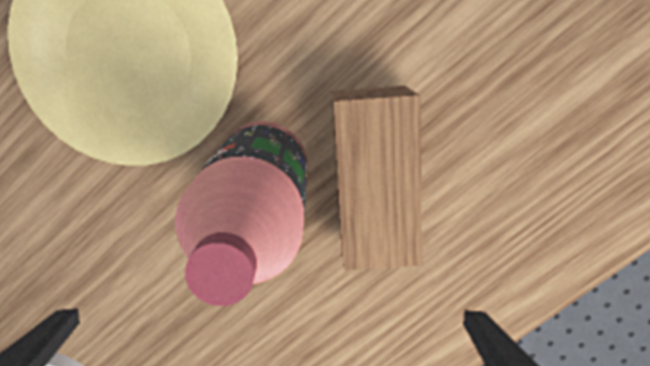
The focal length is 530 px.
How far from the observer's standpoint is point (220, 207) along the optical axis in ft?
0.830

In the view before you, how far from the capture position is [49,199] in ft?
1.366

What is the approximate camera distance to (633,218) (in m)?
0.426

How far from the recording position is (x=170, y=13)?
37.5 cm

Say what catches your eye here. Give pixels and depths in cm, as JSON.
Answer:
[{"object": "block", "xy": [379, 175], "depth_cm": 35.2}, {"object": "plate", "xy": [122, 47], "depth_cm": 38.1}, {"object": "bottle", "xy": [243, 213], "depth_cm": 25.2}]

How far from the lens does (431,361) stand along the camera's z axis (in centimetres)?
46.1

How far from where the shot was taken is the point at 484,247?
0.432 meters

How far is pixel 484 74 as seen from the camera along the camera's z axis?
39.4 cm

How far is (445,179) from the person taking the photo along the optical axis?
415mm
